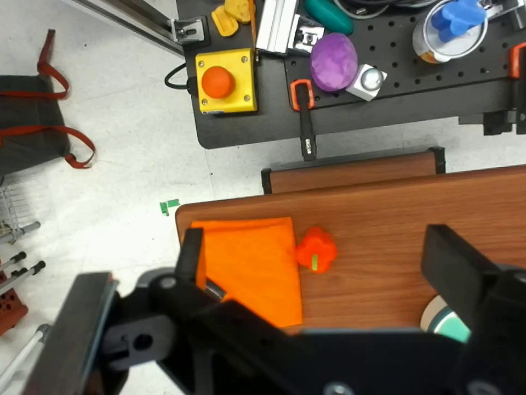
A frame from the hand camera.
will need to grip the red-orange pepper located at (315, 251), how wide is it
(in centimetres) No need to be exact.
4 cm
What is the Euclidean distance between the red-orange pepper located at (315, 251) and the orange cloth located at (250, 246)? (in centimetres) No need to be exact.
10 cm
How far away from the viewer does the orange cloth located at (250, 246) sit? (in centimetres) No need to be exact.
56 cm
Range to the red-orange pepper located at (315, 251)? (in centimetres) No need to be exact.
50 cm
